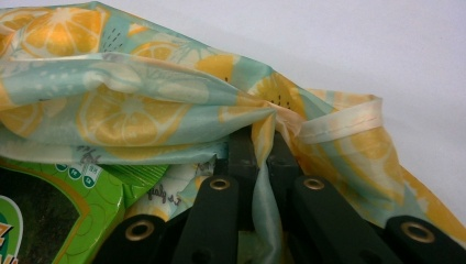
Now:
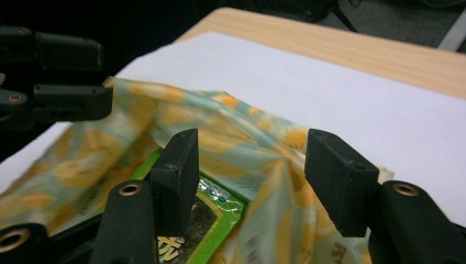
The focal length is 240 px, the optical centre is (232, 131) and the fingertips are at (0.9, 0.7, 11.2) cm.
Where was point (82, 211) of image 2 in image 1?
out of view
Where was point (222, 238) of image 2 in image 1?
[88, 253]
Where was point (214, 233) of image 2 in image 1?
[73, 249]
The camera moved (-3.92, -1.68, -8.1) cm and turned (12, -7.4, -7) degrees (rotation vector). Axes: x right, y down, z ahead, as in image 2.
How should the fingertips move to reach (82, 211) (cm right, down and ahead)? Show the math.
In image 1: out of view, so can't triangulate
Estimated depth ≈ 20.5 cm
Right of the camera = (x - centre x) * depth / focal length = (82 - 232) * 20.5 / 240 = -12.8 cm
Down from the camera = (y - centre y) * depth / focal length = (211 - 131) * 20.5 / 240 = 6.8 cm
From the fingertips = (right, down, depth) - fingertips = (-12.8, 6.8, 20.5) - (0.9, 0.7, 11.2) = (-13.7, 6.1, 9.3) cm
Between the fingers? no
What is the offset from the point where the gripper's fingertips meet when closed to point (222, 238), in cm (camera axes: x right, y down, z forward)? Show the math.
In image 1: (88, 253)
Lens distortion: small
With the camera's turn undone = (88, 253) rotated by (-12, 7.4, 7) degrees = (95, 293)
Parallax in x = 95 - 222 = -127 px
Pixels from centre = 95 - 232 = -137 px
Depth = (focal length * move right - pixels from centre * move ahead) / parallax = (240 * (-3.92) - (-137) * (-8.1)) / (-127) = (-940.8 - 1109.7) / (-127) = -2050.5 / (-127) = 16.1 cm
Right of the camera = (x - centre x) * depth / focal length = (222 - 232) * 16.1 / 240 = -0.7 cm
Down from the camera = (y - centre y) * depth / focal length = (238 - 131) * 16.1 / 240 = 7.2 cm
From the fingertips = (right, down, depth) - fingertips = (-0.7, 7.2, 16.1) - (0.9, 0.7, 11.2) = (-1.6, 6.5, 4.9) cm
Between the fingers? no
